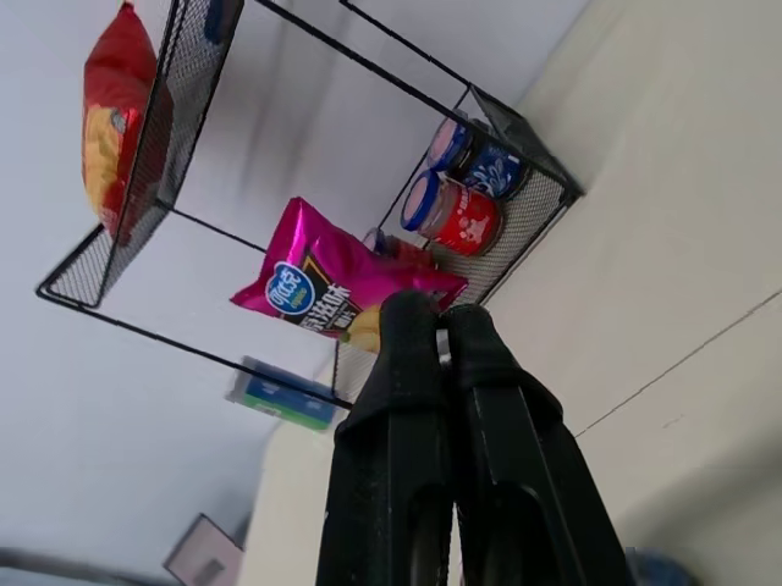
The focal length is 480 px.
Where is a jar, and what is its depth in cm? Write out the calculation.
Pixel: (444, 210)
Edges: (409, 195), (496, 235)
Span in pixels = sqrt((496 - 409)**2 + (235 - 195)**2) = 96 px
Real span ~ 9.3 cm
Depth = focal length * real span / span in pixels = 480 * 9.3 / 96 = 46.5 cm
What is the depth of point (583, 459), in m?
0.065
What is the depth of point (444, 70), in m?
0.512
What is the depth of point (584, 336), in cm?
30.3
